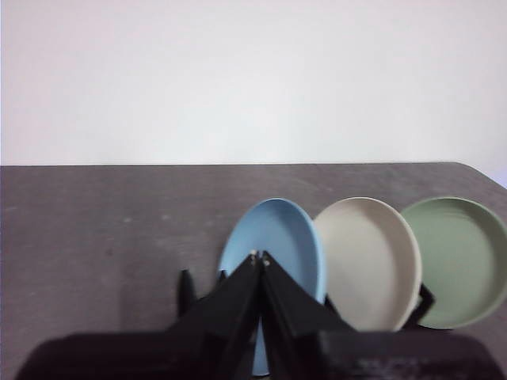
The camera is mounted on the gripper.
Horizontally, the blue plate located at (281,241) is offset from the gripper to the right.
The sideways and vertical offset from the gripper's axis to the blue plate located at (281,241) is 28 mm right and 151 mm down.
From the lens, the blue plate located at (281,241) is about 461 mm away.
